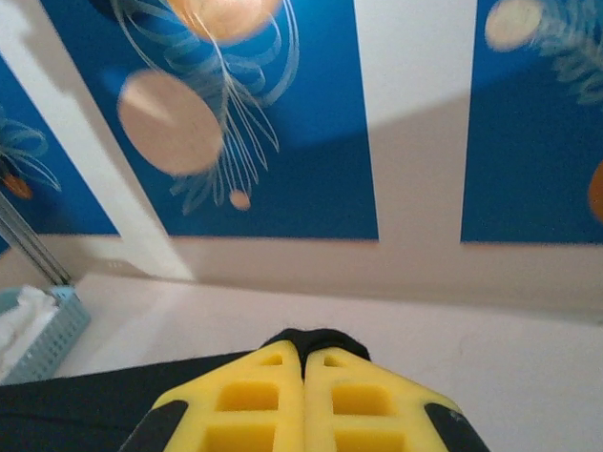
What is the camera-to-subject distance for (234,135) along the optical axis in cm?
55.5

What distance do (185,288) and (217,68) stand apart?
48.9 centimetres

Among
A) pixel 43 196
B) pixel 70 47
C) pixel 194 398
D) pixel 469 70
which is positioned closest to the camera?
pixel 194 398

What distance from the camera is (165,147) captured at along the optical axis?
1.977 ft

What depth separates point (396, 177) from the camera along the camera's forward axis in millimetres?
532

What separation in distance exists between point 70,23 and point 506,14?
0.541 m

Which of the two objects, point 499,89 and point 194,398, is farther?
point 499,89

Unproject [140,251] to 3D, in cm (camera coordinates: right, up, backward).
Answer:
(-34.7, -5.5, -80.5)

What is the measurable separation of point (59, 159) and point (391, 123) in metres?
0.597

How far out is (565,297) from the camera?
59.3 cm

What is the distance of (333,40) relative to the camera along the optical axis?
1.429 ft

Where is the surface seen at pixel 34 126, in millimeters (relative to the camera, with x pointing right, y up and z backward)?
(-464, 173, -644)

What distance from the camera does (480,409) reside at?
506mm

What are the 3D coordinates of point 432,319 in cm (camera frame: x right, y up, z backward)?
(22.1, -15.8, -62.9)

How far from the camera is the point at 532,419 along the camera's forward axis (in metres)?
0.484

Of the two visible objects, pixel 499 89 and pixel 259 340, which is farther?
pixel 259 340

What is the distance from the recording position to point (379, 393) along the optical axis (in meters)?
0.071

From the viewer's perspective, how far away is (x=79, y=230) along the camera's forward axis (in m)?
0.814

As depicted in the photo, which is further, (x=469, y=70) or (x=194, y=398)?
(x=469, y=70)

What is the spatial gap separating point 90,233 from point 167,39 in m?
0.505

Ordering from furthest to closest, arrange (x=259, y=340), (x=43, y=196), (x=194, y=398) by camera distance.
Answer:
(x=43, y=196), (x=259, y=340), (x=194, y=398)

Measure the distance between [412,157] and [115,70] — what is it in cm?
43.8

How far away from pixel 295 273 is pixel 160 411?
26.14 inches
